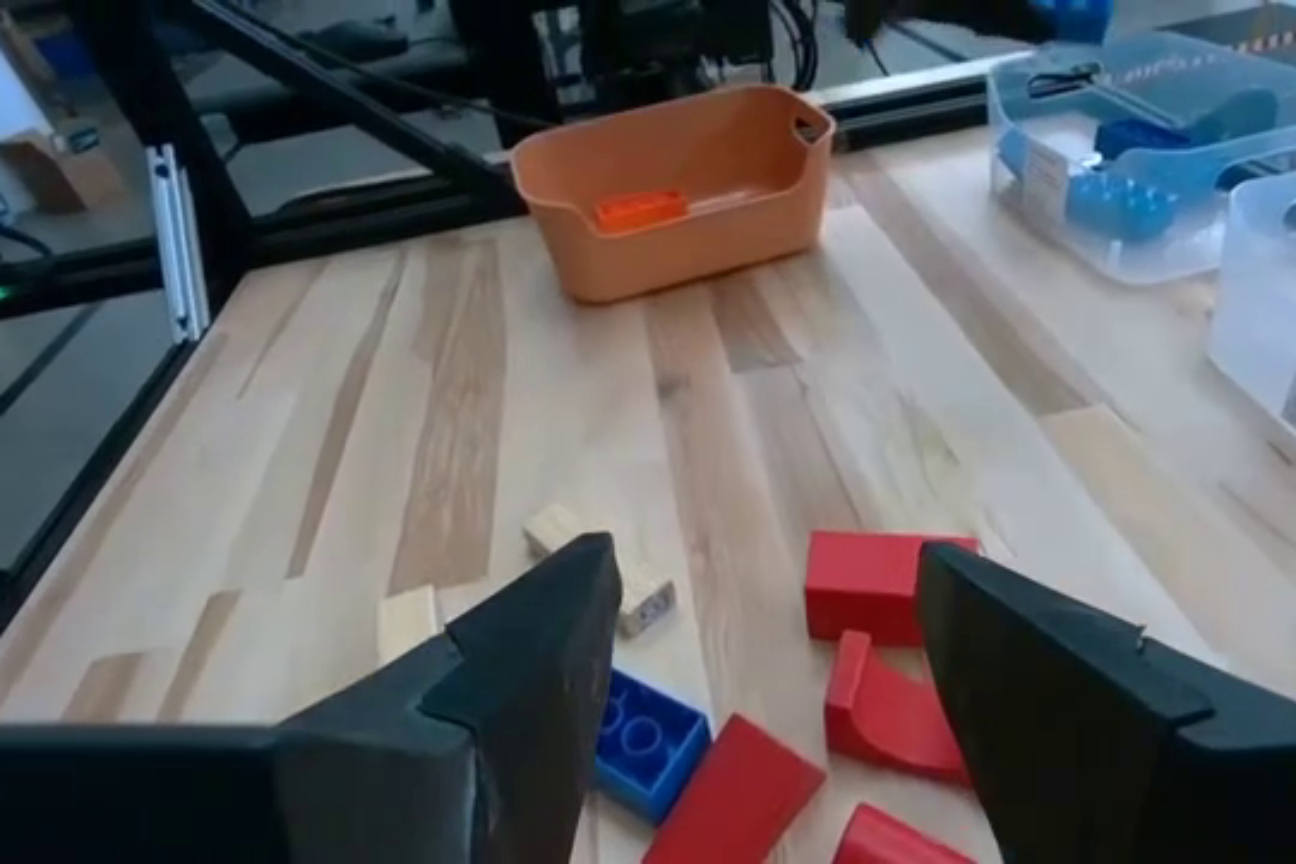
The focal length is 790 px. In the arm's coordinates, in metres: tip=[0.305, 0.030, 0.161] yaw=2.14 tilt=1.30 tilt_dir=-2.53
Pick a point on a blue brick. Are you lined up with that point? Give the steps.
Blue brick: pixel (646, 738)
Going straight down, the gripper lands: below the picture
Offset right in the picture ~ -0.055 m
Offset up in the picture ~ 0.074 m
Picture right, in the arm's axes = (cos(yaw), sin(yaw)) = (cos(2.14), sin(2.14)) = (-0.539, 0.842)
Picture up, in the arm's axes = (-sin(yaw), cos(yaw)) = (-0.842, -0.539)
Move = offset right * picture right + offset up * picture up = -0.055 * (-0.539, 0.842) + 0.074 * (-0.842, -0.539) = (-0.033, -0.086) m
Target = tip + move = (0.305, 0.030) + (-0.033, -0.086) = (0.272, -0.056) m
Length of the move = sqrt((-0.033)**2 + (-0.086)**2) = 0.092 m
Lined up (within 0.02 m)? 0.092 >= 0.02, so no
